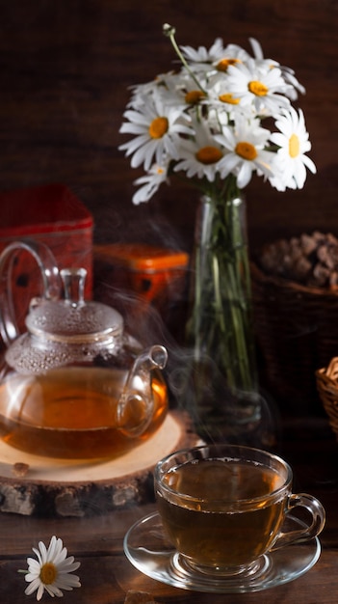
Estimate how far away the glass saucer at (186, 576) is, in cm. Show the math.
Opposite edges: (123, 541), (309, 570)
Real size ≈ 13.8 cm
Apparent size = √((309 - 123)² + (570 - 541)²) = 188 px
Focal length ≈ 1460 px
Depth = focal length · real size / apparent size = 1460 · 13.8 / 188 = 107.2 cm
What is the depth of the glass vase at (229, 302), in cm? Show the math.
Opposite edges: (226, 192), (224, 441)
Real size ≈ 23.2 cm
Apparent size = √((226 - 224)² + (441 - 192)²) = 249 px
Depth = focal length · real size / apparent size = 1460 · 23.2 / 249 = 136.0 cm
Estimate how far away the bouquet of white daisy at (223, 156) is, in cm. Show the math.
Opposite edges: (272, 59), (200, 434)
Real size ≈ 33.9 cm
Apparent size = √((272 - 200)² + (434 - 59)²) = 382 px
Depth = focal length · real size / apparent size = 1460 · 33.9 / 382 = 129.6 cm
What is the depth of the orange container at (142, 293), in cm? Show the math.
Opposite edges: (141, 244), (141, 338)
Real size ≈ 9.5 cm
Apparent size = 338 - 244 = 94 px
Depth = focal length · real size / apparent size = 1460 · 9.5 / 94 = 147.6 cm
